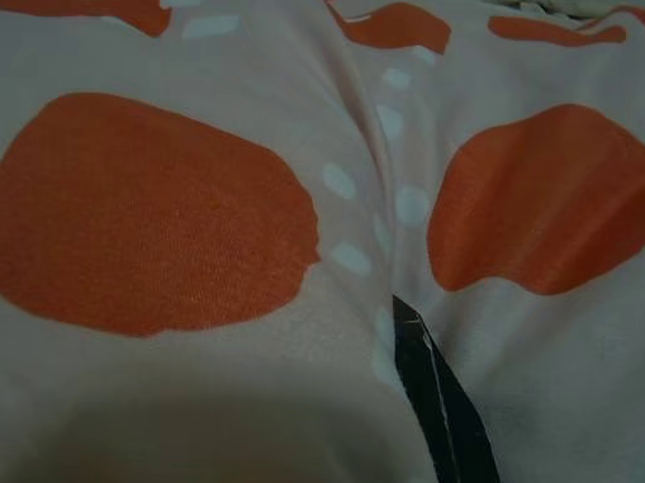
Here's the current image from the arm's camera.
Relative to the camera, the spot at column 522, row 225 sits at a depth of 4.0 in.
Ranking the spot at column 99, row 276 and the spot at column 197, row 112 by depth, the farther comes out as the spot at column 197, row 112.
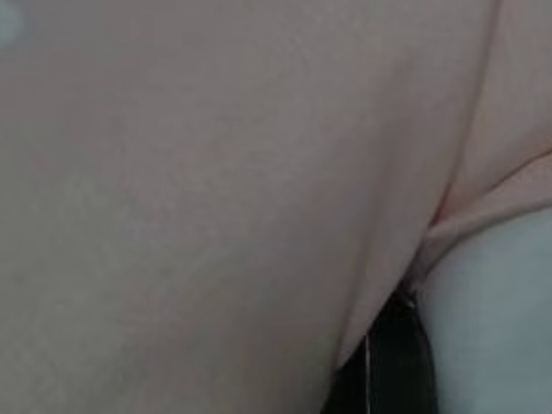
Relative to the camera, the spot at column 14, row 123 sits at a depth of 3.1 in.
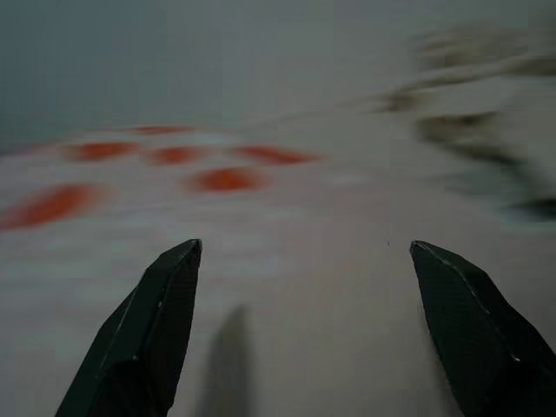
Relative to the camera, the spot at column 493, row 58 sits at a depth of 35.0 in.
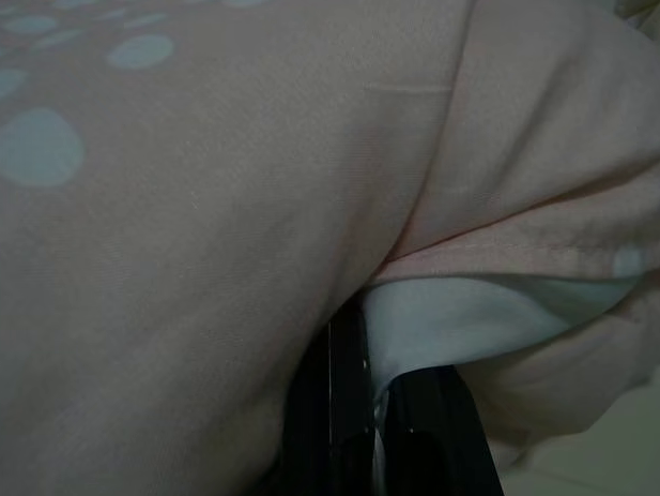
Relative to the camera, the spot at column 459, row 96 sits at a depth of 3.1 in.
